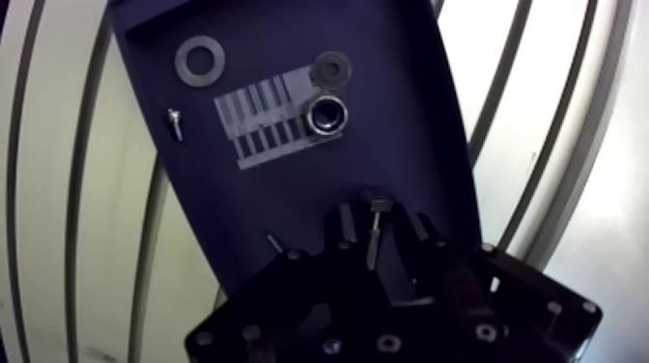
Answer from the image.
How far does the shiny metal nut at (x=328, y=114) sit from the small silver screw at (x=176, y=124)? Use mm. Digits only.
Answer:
70
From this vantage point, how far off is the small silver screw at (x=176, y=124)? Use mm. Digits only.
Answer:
160
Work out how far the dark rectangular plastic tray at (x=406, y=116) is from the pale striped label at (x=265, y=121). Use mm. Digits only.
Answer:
67
